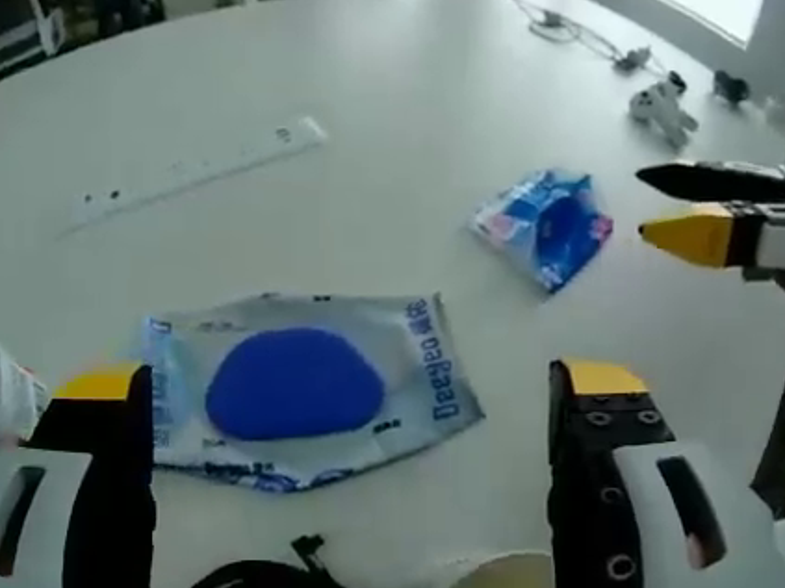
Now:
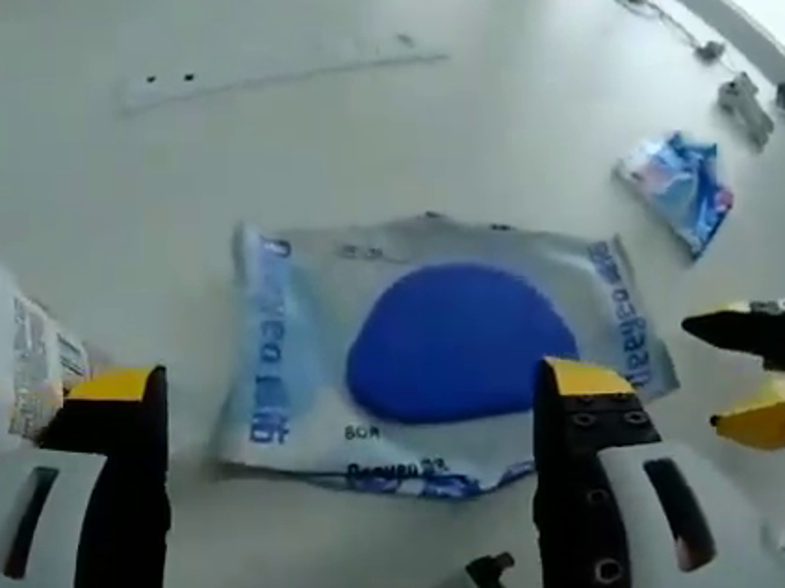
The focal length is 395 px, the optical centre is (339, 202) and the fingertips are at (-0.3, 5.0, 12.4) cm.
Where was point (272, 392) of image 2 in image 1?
[158, 416]
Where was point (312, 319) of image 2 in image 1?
[183, 371]
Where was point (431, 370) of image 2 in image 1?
[260, 403]
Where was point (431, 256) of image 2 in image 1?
[267, 324]
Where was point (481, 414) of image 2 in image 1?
[300, 435]
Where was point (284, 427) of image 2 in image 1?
[166, 437]
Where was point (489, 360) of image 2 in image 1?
[303, 397]
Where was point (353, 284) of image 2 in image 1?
[210, 347]
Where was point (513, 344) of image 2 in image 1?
[326, 386]
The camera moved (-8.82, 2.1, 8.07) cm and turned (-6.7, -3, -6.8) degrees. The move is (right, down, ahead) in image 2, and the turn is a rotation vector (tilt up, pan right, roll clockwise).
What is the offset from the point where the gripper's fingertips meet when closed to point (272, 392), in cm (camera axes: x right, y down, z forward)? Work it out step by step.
Match in image 1: (158, 416)
Lens distortion: too large to triangulate
Depth ≈ 13.8 cm
Right of the camera ≈ -2.6 cm
Down from the camera ≈ 7.3 cm
From the fingertips = (right, down, depth) − fingertips = (-2.6, 7.3, 13.8) − (-0.3, 5.0, 12.4) = (-2.3, 2.3, 1.4) cm
Between the fingers? no
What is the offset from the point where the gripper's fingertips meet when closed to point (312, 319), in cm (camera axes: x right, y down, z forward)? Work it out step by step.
Match in image 1: (183, 371)
Lens distortion: too large to triangulate
Depth ≈ 16.2 cm
Right of the camera ≈ -1.1 cm
Down from the camera ≈ 5.0 cm
From the fingertips = (right, down, depth) − fingertips = (-1.1, 5.0, 16.2) − (-0.3, 5.0, 12.4) = (-0.8, 0.0, 3.8) cm
Between the fingers? no
